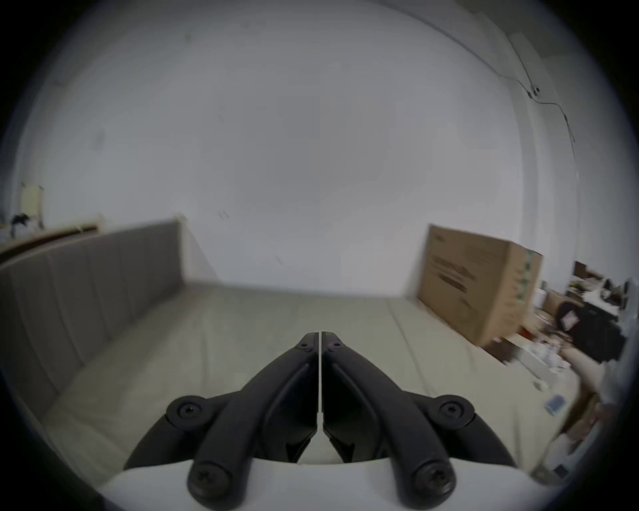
camera-nearest of pixel [212, 377] and pixel [261, 311]: Pixel [212, 377].
depth at pixel [415, 201]: 1.045 m.
sensor-to-pixel [406, 283] distance: 1.137 m.
measured depth of pixel [260, 208]: 0.984 m.
pixel [356, 290] distance from lens: 1.113 m.
pixel [220, 263] depth (from camera): 1.021 m.
